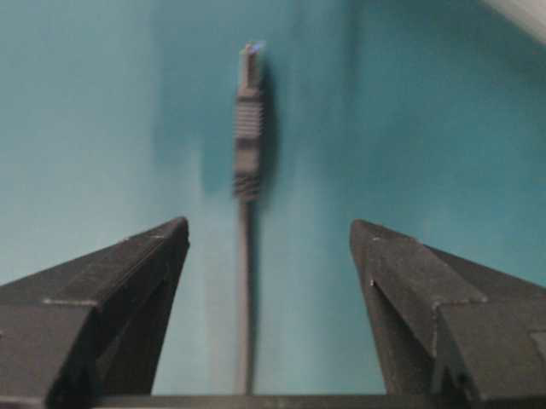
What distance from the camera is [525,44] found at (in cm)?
16.4

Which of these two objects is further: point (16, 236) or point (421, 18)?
point (16, 236)

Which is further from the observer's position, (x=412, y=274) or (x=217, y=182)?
(x=217, y=182)

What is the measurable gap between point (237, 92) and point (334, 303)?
0.081 metres

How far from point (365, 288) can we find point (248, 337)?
0.075 meters

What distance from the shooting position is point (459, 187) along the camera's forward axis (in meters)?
0.180

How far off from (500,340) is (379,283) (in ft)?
0.156

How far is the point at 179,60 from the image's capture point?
0.168 meters

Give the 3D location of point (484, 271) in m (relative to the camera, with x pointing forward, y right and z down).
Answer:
(0.104, 0.040, 0.011)

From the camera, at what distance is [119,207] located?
0.607 feet

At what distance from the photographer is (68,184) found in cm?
18.2

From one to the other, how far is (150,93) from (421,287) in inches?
4.30

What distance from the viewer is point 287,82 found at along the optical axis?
170 millimetres

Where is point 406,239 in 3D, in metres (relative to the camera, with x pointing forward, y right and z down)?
(0.127, 0.031, 0.006)

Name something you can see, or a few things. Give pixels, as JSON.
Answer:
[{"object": "USB cable", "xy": [246, 282]}]

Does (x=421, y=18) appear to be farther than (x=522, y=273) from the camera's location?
No

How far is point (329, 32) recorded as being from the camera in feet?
0.539

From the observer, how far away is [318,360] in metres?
0.205
